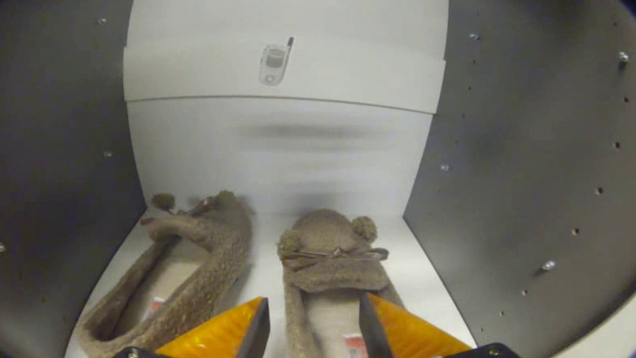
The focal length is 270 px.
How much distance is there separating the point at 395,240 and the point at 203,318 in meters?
0.229

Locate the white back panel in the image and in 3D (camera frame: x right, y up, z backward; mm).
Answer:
(286, 136), at (-32, 50, -270)

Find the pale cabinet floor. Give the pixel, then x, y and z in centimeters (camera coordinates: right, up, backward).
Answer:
(432, 284), at (11.6, -11.9, -23.1)

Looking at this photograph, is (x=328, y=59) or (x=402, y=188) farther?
(x=402, y=188)

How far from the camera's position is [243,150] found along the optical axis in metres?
0.272

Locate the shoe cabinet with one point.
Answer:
(33, 161)

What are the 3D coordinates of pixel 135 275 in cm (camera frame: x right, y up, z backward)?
(-13.0, -7.5, -14.5)

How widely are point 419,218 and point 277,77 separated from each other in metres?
0.238

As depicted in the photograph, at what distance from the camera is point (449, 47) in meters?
0.228

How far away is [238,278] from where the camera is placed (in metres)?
0.219

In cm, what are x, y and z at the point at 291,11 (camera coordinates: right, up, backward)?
(-2.4, 18.2, -20.4)

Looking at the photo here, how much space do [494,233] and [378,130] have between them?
6.56 inches

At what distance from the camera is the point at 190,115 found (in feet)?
0.797

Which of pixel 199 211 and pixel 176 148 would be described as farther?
pixel 176 148

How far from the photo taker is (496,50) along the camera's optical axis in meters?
0.163

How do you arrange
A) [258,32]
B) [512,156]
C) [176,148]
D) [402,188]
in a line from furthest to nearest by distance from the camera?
1. [402,188]
2. [176,148]
3. [258,32]
4. [512,156]

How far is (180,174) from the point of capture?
0.276m

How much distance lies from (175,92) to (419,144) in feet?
0.893

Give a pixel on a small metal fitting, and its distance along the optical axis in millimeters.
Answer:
(274, 64), 229 millimeters

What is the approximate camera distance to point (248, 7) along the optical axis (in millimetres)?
195

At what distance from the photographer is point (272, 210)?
318 mm
